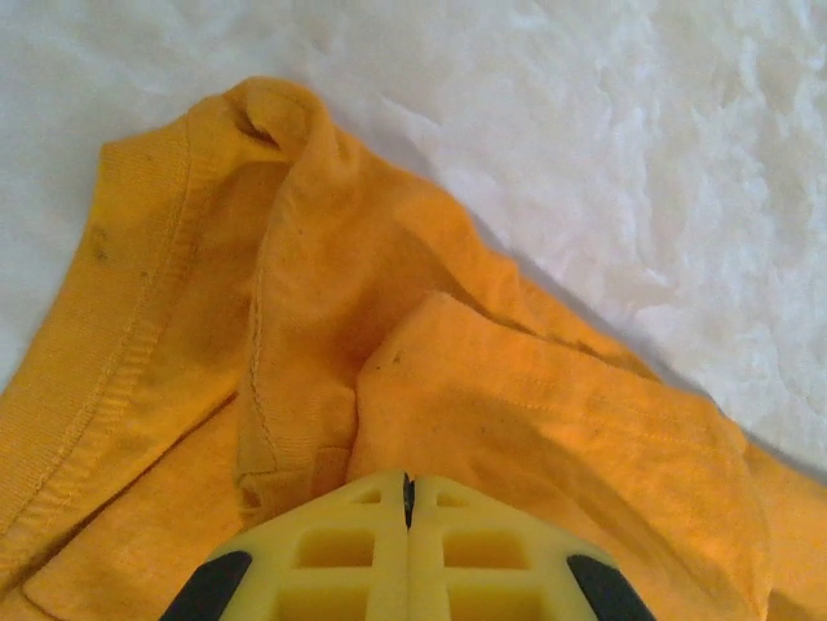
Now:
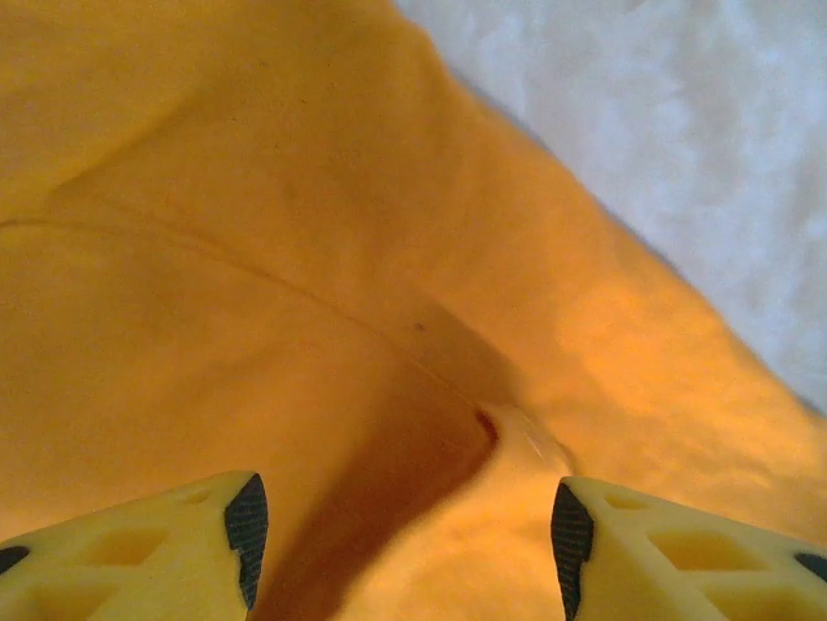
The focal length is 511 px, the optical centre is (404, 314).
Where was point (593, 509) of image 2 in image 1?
on the gripper
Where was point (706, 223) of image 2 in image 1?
[780, 282]
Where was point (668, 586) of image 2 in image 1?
on the gripper
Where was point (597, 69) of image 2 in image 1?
[698, 151]
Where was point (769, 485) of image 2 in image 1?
out of view
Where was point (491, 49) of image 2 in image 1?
[622, 134]
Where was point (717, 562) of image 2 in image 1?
on the gripper
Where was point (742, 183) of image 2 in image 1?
[810, 249]
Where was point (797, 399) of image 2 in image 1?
out of view
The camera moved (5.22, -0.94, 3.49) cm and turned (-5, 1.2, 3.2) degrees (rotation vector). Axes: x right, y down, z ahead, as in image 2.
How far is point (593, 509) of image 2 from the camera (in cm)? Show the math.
In image 1: it moves with the camera, so can't triangulate
Depth ≈ 7.7 cm
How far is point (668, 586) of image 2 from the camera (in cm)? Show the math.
In image 1: it moves with the camera, so can't triangulate
Depth ≈ 5.8 cm
